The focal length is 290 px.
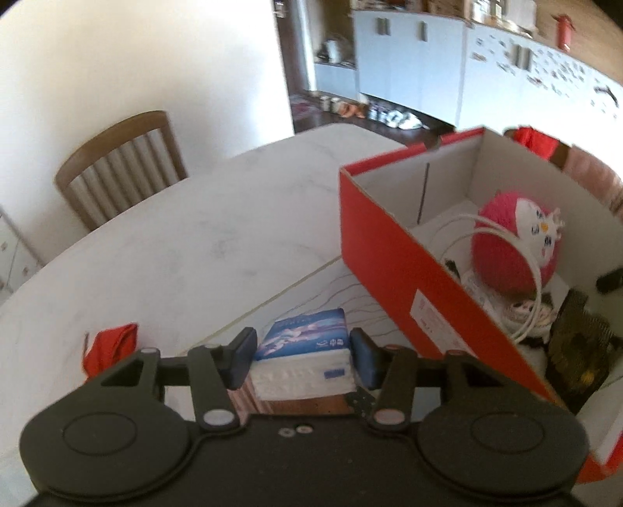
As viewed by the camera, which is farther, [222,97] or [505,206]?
[222,97]

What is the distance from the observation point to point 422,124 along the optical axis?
1768 mm

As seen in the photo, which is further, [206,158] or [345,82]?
[345,82]

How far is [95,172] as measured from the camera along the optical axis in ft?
2.215

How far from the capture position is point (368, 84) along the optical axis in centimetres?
186.3

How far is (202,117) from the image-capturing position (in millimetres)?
862

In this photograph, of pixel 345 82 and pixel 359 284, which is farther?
pixel 345 82

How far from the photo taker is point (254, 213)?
12.87 inches

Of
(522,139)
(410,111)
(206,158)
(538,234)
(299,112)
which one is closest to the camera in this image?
(538,234)

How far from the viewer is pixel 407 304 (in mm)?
187

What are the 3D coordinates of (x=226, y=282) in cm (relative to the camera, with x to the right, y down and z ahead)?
(-7.6, 1.6, 26.7)

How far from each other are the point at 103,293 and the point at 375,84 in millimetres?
2179

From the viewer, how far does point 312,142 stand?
42.5 cm

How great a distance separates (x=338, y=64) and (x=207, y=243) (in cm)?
236.5

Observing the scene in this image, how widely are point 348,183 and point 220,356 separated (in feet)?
0.463

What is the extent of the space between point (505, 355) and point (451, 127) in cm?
194.7

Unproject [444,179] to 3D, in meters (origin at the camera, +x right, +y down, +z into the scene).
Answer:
(0.136, -0.084, 0.257)

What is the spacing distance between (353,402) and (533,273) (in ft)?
0.519

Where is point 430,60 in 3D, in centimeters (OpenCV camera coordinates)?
(74.6, -124.1, 133.0)

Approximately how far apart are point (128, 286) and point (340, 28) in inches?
99.32

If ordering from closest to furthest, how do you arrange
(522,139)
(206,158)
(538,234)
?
(538,234)
(522,139)
(206,158)

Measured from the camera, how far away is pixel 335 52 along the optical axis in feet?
6.364

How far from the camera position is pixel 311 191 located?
342 millimetres
